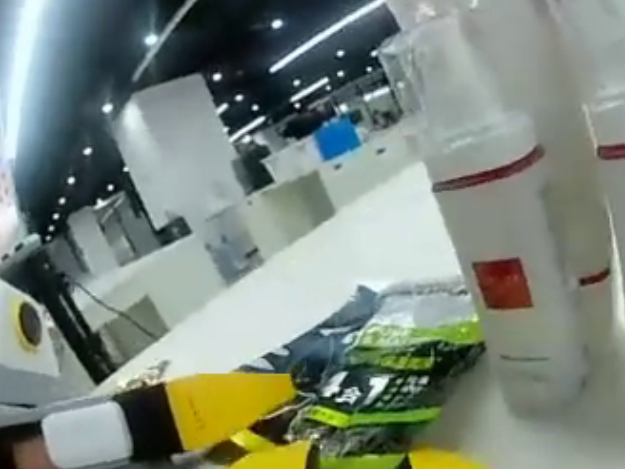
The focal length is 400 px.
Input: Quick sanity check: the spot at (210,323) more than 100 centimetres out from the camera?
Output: No
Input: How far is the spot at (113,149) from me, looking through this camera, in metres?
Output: Approx. 4.967 metres
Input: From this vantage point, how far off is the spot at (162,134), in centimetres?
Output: Approx. 453.4 centimetres
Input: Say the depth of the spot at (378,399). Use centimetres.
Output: Approx. 15.0 centimetres
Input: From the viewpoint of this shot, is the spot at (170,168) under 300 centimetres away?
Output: No
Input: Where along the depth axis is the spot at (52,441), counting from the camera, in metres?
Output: Approx. 0.109 metres
